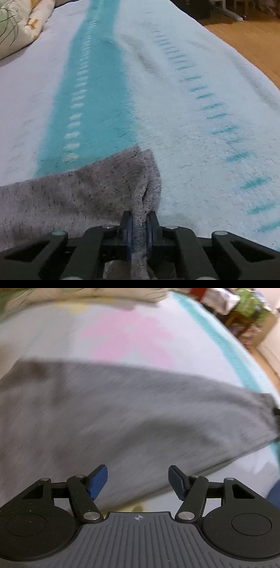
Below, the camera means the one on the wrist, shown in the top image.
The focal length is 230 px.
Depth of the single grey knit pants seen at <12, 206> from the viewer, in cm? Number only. 16.7
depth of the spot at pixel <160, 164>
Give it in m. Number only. 0.201
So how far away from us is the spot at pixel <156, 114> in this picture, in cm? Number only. 24.8
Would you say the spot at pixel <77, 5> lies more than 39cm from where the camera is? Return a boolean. True
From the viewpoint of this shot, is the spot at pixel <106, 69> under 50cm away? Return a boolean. True
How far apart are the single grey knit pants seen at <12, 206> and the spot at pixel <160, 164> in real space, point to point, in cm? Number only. 13.5
